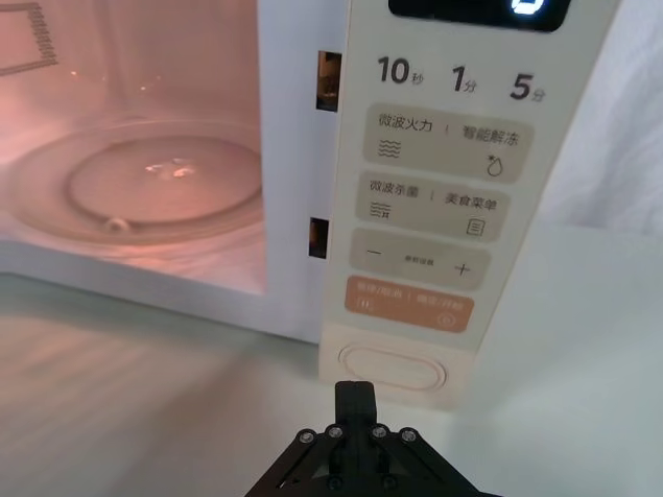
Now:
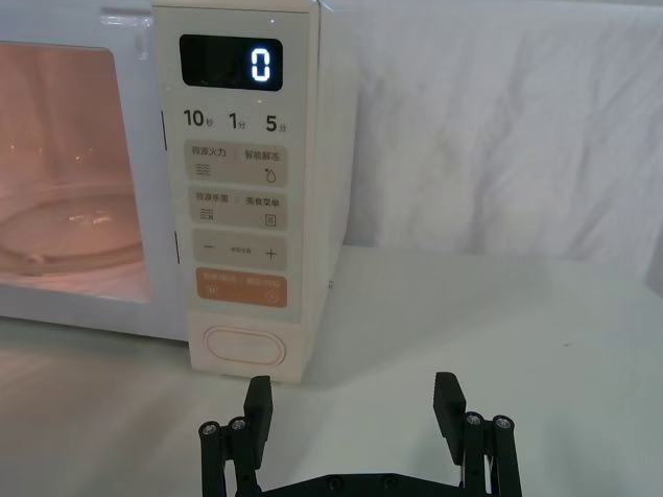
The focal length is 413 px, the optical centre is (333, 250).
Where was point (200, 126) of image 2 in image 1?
[401, 84]
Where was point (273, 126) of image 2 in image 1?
[522, 92]
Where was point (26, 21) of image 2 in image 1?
out of view
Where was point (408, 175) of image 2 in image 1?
hidden
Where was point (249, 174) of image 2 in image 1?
[460, 162]
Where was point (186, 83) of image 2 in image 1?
[393, 11]
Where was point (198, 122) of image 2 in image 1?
[399, 78]
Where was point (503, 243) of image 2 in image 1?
[632, 216]
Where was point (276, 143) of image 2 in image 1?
[519, 119]
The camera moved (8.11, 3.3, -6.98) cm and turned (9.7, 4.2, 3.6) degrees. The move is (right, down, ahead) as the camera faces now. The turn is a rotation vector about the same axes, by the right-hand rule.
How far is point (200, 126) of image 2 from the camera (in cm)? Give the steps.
Same point in image 1: (401, 84)
Lens distortion: small
With the camera's turn undone = (401, 84) rotated by (-9.7, -4.2, -3.6) degrees = (360, 159)
Shift in x = 360 - 200 = 160 px
Pixels from centre = 360 - 333 = 27 px
Depth = (focal length * move right - pixels from centre * move ahead) / shift = (413 * 8.11 - 27 * (-6.98)) / 160 = (3349.43 - (-188.46)) / 160 = 3537.89 / 160 = 22.1 cm
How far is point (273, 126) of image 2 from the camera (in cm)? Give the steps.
Same point in image 1: (522, 92)
Lens distortion: small
With the camera's turn undone = (522, 92) rotated by (-9.7, -4.2, -3.6) degrees = (471, 162)
Shift in x = 471 - 273 = 198 px
Pixels from centre = 471 - 333 = 138 px
Depth = (focal length * move right - pixels from centre * move ahead) / shift = (413 * 8.11 - 138 * (-6.98)) / 198 = (3349.43 - (-963.24)) / 198 = 4312.67 / 198 = 21.8 cm
